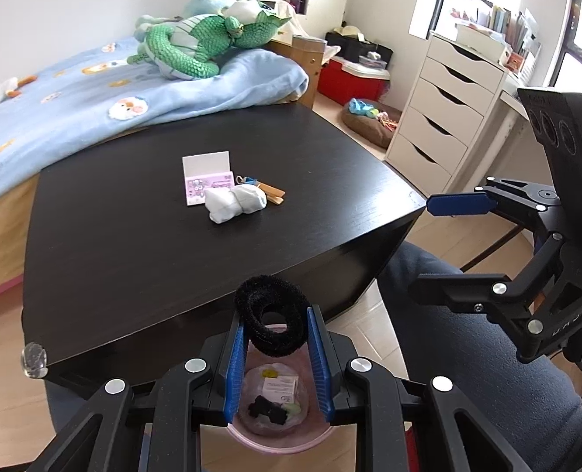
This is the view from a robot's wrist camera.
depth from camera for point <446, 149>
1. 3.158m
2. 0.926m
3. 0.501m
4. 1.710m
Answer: 2
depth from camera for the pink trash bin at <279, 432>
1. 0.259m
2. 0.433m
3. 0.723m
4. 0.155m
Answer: 2
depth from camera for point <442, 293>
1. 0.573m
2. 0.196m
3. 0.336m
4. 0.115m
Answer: 4
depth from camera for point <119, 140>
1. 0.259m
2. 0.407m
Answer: 2
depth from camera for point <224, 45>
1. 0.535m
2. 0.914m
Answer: 1
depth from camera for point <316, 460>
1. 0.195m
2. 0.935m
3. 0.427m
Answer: 3
